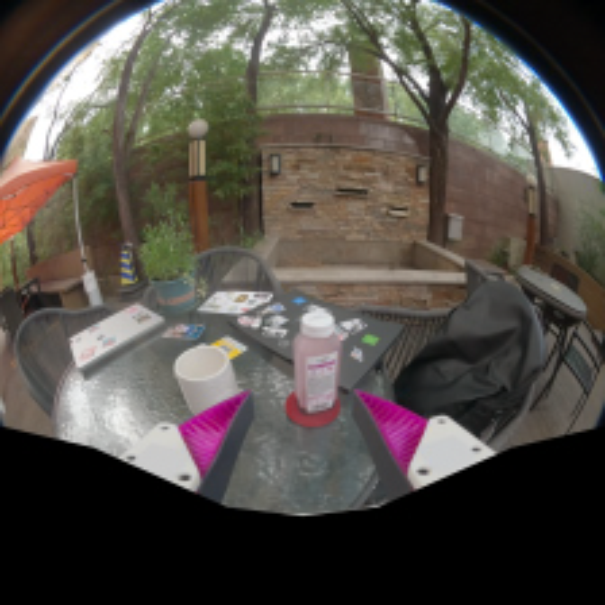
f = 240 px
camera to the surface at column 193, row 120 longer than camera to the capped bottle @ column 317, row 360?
Yes.
